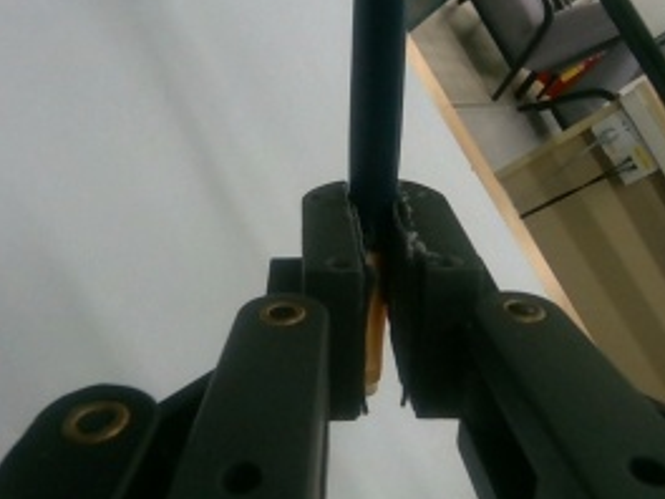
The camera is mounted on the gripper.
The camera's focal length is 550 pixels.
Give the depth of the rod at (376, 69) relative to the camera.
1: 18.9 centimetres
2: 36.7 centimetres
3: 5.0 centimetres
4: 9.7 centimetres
4
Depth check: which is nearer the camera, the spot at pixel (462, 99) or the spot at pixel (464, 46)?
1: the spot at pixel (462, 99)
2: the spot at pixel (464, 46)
1
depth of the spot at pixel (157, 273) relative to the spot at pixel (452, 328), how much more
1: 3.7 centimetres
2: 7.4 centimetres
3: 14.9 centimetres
2
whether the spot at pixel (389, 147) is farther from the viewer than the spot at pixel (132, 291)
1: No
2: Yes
1
